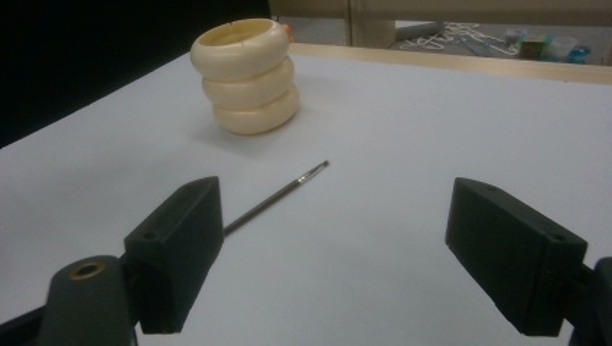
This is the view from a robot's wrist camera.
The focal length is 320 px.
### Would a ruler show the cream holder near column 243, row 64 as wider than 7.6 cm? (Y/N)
Y

